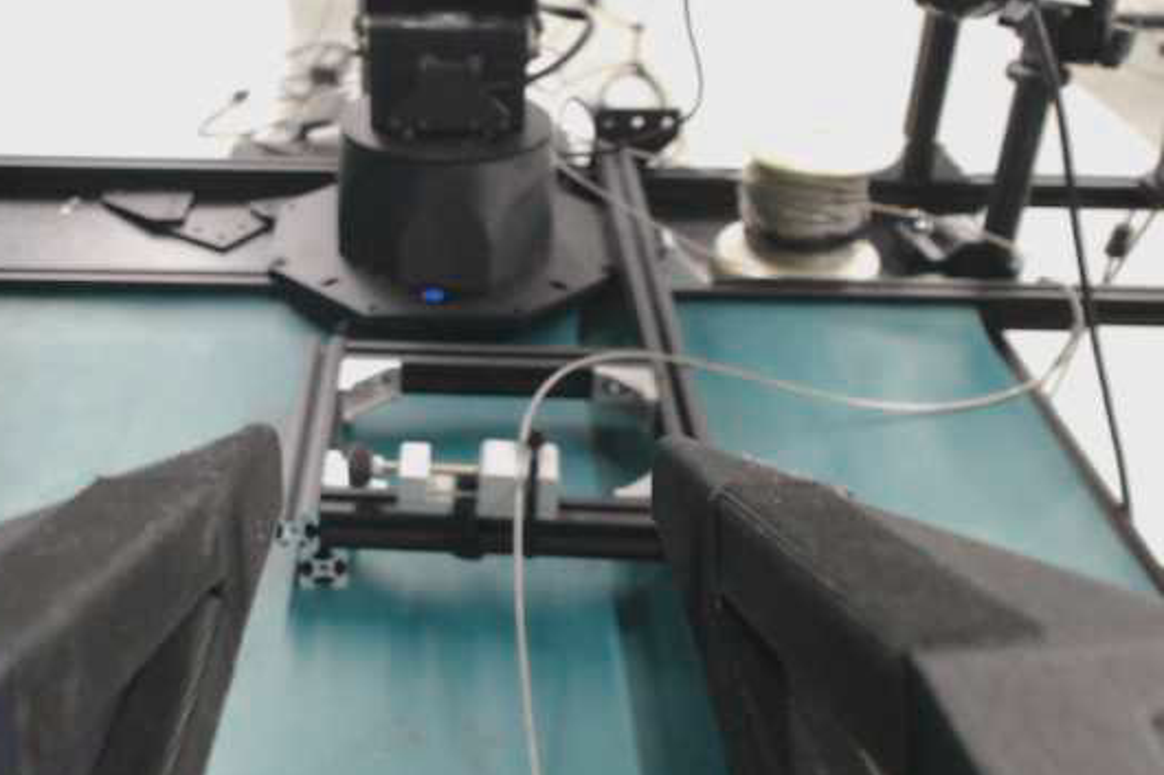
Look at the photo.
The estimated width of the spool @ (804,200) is 8 cm.
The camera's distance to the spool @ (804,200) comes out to 82 cm.
